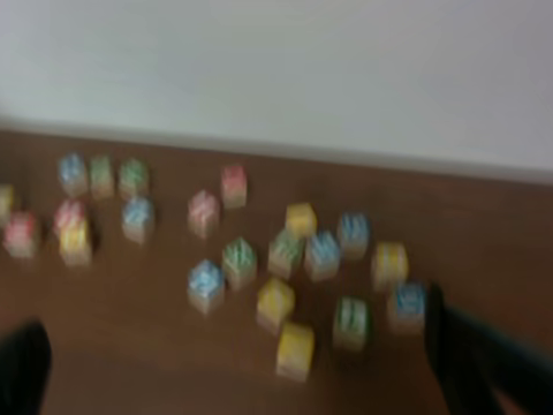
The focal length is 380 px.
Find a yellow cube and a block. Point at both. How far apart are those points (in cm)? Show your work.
Yellow cube: pixel (302, 217), depth ≈ 46.8 cm
Block: pixel (296, 334), depth ≈ 36.5 cm
Difference across the image ≈ 11.5 cm
Depth difference = 46.8 - 36.5 = 10.3 cm
Straight-line distance = sqrt(difference across the image^2 + depth difference^2) = sqrt(11.5^2 + 10.3^2) = 15.4 cm
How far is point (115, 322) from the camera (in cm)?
41.4
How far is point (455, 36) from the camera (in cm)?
43.4
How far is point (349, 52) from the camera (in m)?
0.470
